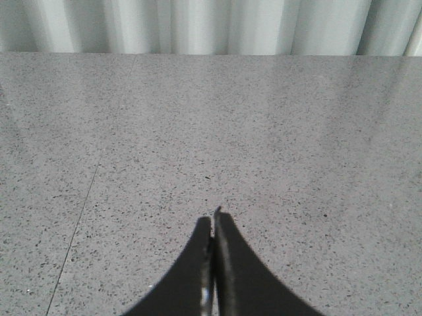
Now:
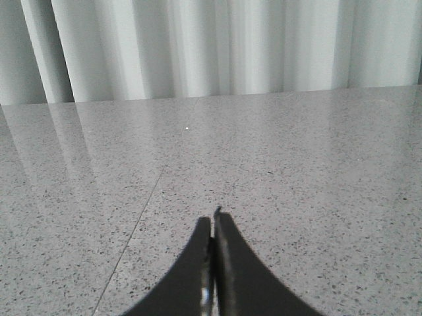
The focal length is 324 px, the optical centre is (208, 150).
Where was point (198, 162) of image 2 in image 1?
[135, 159]
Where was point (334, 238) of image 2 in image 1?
hidden
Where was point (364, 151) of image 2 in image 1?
[297, 149]
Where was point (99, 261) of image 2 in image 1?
[30, 304]
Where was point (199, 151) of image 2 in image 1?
[136, 142]
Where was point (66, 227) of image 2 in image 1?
out of view
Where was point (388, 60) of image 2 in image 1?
[332, 28]
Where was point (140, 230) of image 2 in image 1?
[72, 259]
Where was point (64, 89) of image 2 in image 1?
out of view
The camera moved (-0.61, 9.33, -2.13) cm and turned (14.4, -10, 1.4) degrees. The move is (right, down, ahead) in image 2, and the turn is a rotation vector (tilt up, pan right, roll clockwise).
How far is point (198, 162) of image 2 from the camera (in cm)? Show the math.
Same point in image 1: (135, 159)
Lens distortion: small
Corrected for the turn = (135, 159) rotated by (-14.4, 10, -1.4) degrees = (193, 243)
Disparity in y = 243 - 162 = 81 px
Pixels from centre = 243 - 150 = 93 px
Depth = (focal length × move down - pixels from centre × move ahead) / disparity = (324 × 9.33 - 93 × (-2.13)) / 81 = (3022.92 - (-198.09)) / 81 = 3221.01 / 81 = 39.8 cm
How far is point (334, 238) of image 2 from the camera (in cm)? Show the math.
Same point in image 1: hidden, so can't triangulate
Depth by eye ≈ 25.3 cm
